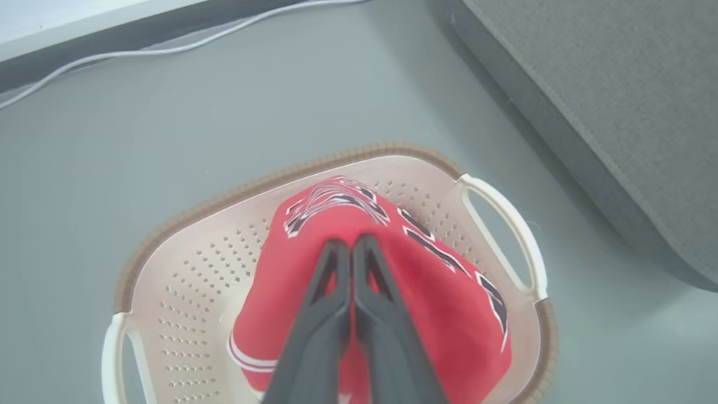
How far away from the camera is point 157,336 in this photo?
0.276 m

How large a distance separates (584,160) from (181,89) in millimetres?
531

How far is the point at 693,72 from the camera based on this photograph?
0.894 feet

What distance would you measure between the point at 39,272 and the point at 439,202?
0.458m

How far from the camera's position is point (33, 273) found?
0.412 metres

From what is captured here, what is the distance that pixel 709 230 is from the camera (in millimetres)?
298

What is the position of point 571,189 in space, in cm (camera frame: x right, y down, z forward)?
(28.9, -1.6, 49.5)

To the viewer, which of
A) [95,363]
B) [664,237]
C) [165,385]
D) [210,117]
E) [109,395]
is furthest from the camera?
[210,117]

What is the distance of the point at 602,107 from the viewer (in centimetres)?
35.1

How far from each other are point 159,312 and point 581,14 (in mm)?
450

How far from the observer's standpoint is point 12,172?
464 millimetres

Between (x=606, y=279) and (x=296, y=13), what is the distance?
0.604 metres

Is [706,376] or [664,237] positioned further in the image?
[706,376]

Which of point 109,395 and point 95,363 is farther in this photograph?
point 95,363

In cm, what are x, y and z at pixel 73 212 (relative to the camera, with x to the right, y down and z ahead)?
(-35.0, 1.3, 44.6)

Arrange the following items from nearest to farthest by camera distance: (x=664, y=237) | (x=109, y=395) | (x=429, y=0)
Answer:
(x=109, y=395) < (x=664, y=237) < (x=429, y=0)

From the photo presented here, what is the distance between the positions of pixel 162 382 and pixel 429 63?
1.777ft

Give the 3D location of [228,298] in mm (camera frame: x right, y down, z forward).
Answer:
(-137, 103, 388)

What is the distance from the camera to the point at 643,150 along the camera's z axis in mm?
328

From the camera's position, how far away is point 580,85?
365mm

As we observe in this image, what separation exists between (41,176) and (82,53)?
19.2 cm

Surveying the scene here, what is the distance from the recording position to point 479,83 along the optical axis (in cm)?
57.3

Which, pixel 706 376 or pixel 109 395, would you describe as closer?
pixel 109 395
